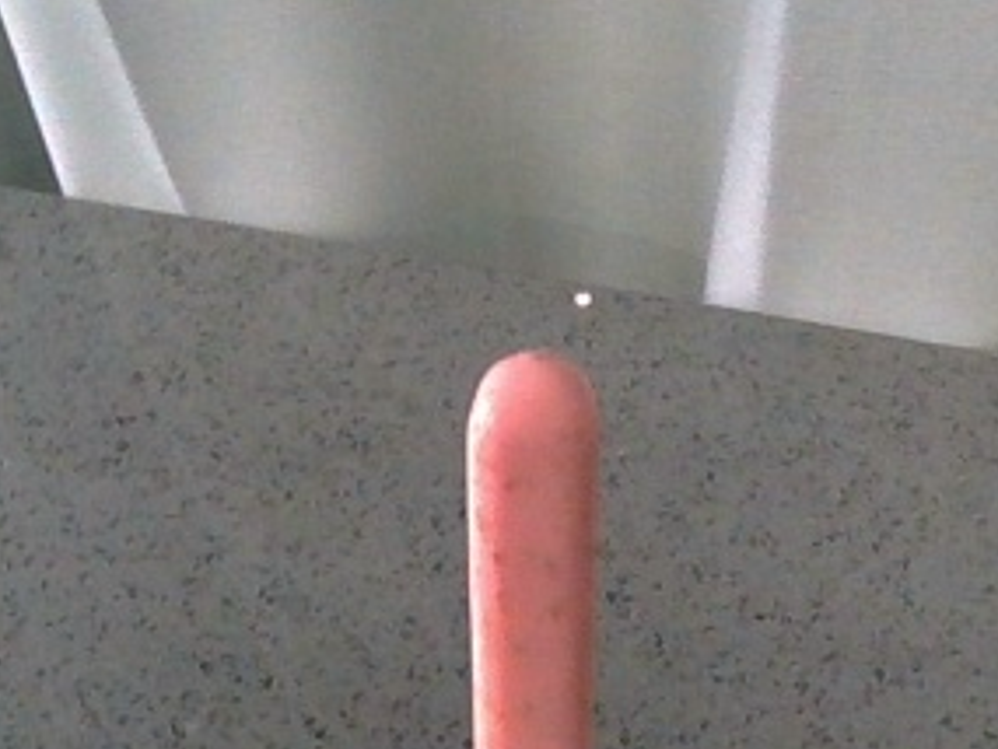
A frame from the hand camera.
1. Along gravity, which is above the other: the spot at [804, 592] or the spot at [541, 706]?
The spot at [541, 706] is higher.
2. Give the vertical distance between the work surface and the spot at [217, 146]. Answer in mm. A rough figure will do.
Its height is 28 millimeters.
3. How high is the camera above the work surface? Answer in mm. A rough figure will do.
The camera is at 264 millimeters.
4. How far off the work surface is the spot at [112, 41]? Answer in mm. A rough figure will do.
It's 61 millimeters up.
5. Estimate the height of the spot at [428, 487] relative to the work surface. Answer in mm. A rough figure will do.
Its height is 0 millimeters.
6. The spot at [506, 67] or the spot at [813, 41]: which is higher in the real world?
It's the spot at [813, 41].
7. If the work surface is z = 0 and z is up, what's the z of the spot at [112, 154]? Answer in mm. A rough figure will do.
Its height is 20 millimeters.
